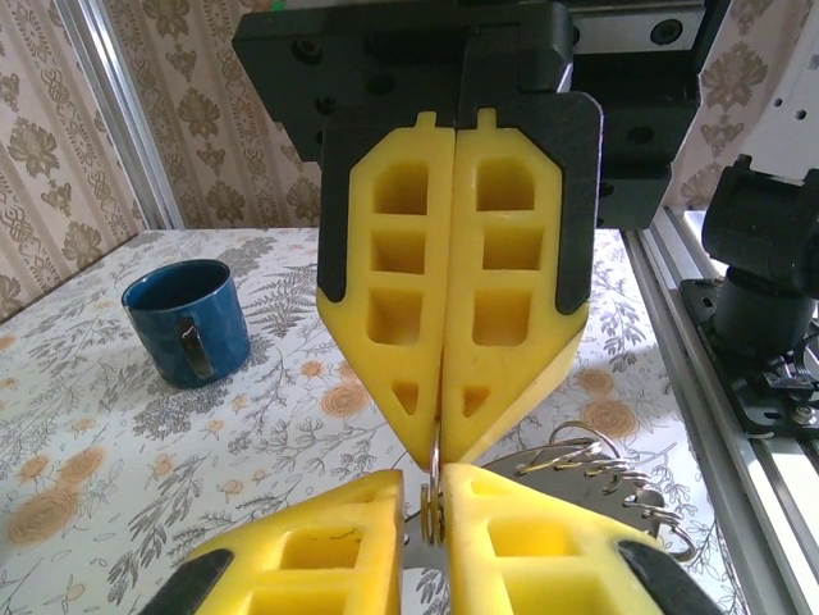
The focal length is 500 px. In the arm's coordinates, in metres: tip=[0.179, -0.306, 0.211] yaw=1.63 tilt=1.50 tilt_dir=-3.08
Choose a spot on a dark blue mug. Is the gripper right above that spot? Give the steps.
Dark blue mug: at (183, 308)
Going straight down, the gripper lands at: (423, 490)
Offset right in the image: about -0.195 m
Offset up in the image: about 0.270 m
Image right, in the arm's axes = (cos(yaw), sin(yaw)) = (cos(1.63), sin(1.63)) = (-0.059, 0.998)
Image up, in the arm's axes = (-sin(yaw), cos(yaw)) = (-0.998, -0.059)
Move = offset right * image right + offset up * image up = -0.195 * (-0.059, 0.998) + 0.270 * (-0.998, -0.059) = (-0.258, -0.211) m
Target = tip + move = (0.179, -0.306) + (-0.258, -0.211) = (-0.079, -0.517) m
Distance to move = sqrt((-0.258)^2 + (-0.211)^2) = 0.333 m
Lined up (within 0.02 m)? 0.333 >= 0.02, so no
